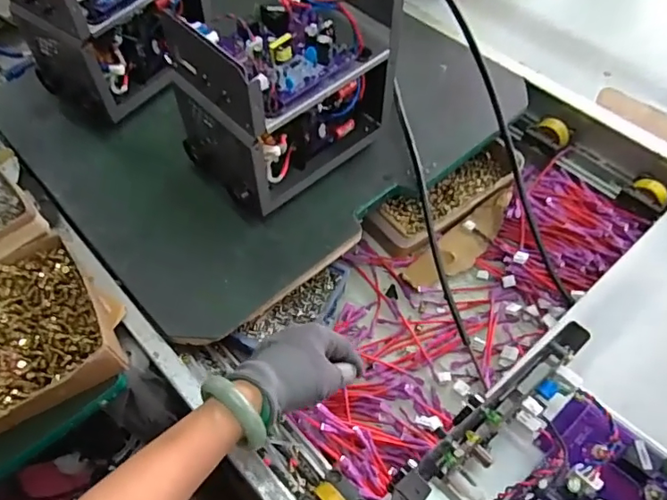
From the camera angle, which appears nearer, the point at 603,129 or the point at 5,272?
the point at 5,272

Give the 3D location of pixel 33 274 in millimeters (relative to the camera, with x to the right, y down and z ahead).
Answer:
(-324, 27, 535)

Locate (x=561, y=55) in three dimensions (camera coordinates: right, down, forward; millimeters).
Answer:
(322, -272, 816)

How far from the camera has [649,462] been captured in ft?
1.067

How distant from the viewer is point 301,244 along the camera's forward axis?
0.624 metres

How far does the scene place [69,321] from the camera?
50.7 cm

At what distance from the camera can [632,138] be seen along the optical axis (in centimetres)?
71.7

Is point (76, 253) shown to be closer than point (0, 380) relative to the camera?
No

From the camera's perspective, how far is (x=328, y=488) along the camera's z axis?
18.81 inches

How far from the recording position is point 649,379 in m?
0.533

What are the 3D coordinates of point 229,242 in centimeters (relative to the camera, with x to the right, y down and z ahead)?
(-12.5, -0.7, 61.1)

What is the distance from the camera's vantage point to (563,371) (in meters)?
0.341

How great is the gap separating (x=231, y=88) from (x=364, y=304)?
11.73 inches

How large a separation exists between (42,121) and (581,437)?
2.591 feet

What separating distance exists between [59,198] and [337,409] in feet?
1.463

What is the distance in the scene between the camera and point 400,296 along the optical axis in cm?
66.6

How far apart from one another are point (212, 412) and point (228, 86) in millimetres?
313

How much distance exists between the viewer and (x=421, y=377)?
600 millimetres

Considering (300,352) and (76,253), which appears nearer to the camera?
(300,352)

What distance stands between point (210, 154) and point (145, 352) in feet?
0.810

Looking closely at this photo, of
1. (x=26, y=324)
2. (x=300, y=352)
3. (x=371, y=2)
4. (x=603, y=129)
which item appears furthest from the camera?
(x=603, y=129)

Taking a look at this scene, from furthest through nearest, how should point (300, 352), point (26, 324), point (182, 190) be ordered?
point (182, 190), point (26, 324), point (300, 352)

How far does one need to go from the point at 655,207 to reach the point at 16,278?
2.433 ft
